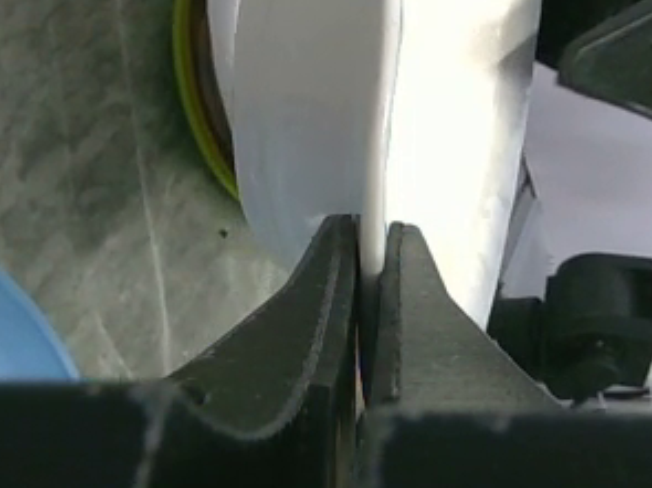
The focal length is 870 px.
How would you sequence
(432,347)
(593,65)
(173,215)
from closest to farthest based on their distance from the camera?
(432,347) < (593,65) < (173,215)

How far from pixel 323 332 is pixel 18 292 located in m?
0.195

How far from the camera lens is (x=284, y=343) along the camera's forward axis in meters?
0.093

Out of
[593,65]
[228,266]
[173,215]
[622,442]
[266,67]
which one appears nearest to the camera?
[622,442]

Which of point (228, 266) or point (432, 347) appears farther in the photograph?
point (228, 266)

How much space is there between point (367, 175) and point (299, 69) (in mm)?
41

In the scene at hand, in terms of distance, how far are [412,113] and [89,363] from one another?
16.9 centimetres

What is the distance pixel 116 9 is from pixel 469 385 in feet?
1.092

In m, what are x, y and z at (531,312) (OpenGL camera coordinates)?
(0.143, -0.047, -0.598)

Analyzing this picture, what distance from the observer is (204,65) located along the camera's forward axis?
0.372 metres

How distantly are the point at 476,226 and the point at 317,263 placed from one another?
0.521 feet

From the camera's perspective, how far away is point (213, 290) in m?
0.413

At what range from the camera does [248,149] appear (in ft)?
0.602

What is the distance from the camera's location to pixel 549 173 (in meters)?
0.874

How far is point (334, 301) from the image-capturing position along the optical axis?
10.5 cm

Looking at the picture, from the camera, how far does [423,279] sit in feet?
0.371

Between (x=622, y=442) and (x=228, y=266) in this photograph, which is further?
(x=228, y=266)

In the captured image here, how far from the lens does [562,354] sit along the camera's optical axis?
56.6 cm

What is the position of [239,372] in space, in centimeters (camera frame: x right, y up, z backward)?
(-0.8, -1.2, -8.5)

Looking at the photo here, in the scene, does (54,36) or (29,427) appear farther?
(54,36)

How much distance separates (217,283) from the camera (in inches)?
16.42

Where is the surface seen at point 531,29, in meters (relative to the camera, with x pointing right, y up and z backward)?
(0.070, 0.073, -0.284)

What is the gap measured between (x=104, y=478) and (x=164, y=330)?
35.3cm
